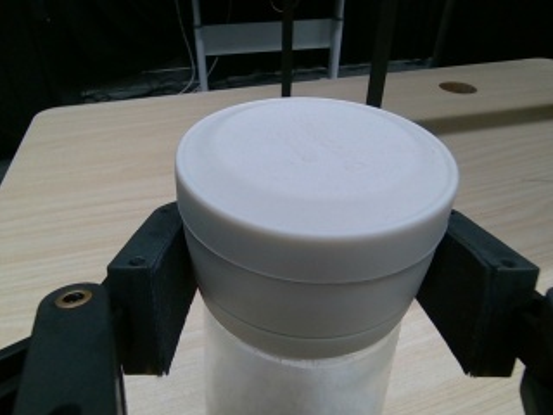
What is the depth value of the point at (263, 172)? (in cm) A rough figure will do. 7 cm
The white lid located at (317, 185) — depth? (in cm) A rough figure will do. 7 cm
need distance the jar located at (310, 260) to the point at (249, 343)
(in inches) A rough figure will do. 1 in
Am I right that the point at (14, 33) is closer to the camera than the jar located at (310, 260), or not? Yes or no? no
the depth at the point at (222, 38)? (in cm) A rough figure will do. 178 cm
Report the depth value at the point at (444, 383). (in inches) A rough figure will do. 6 in
